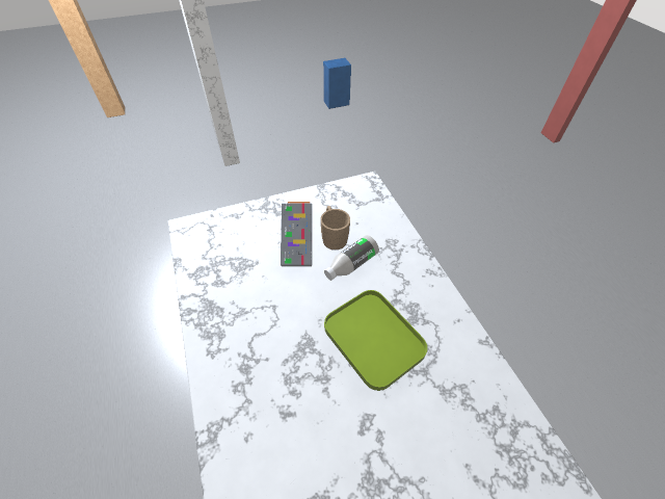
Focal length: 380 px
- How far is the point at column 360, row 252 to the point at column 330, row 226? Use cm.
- Approximately 13.6 cm
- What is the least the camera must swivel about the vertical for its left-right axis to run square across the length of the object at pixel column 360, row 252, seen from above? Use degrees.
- Approximately 48 deg
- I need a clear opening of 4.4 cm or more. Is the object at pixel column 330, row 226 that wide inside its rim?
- Yes
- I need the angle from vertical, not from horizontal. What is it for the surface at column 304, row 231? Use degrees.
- Approximately 60 deg
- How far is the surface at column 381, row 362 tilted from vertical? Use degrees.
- Approximately 90 deg
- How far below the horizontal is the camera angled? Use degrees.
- Approximately 50 deg
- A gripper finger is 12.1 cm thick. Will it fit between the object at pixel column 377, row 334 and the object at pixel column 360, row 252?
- No
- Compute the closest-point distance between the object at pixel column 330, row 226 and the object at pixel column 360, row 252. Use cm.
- Approximately 2.5 cm
